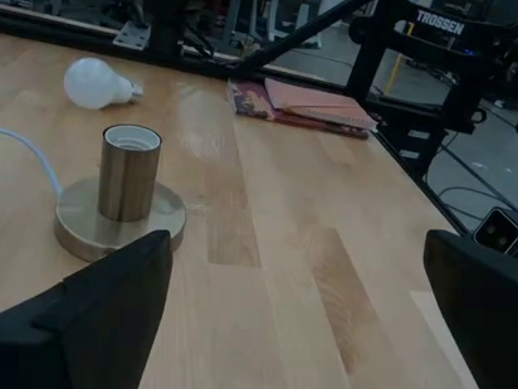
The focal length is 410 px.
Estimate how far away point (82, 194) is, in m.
0.328
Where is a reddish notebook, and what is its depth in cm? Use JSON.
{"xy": [298, 103], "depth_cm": 64.2}
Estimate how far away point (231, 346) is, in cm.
25.9
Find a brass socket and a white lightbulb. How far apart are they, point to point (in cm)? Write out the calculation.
Brass socket: pixel (126, 185), depth ~ 29.8 cm
White lightbulb: pixel (97, 82), depth ~ 47.3 cm
Offset in the image plane ~ 14.9 cm
Depth offset = 47.3 - 29.8 = 17.5 cm
Straight-line distance = sqrt(offset in the image plane**2 + depth offset**2) = sqrt(14.9**2 + 17.5**2) = 23.0 cm
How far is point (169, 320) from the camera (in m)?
0.263
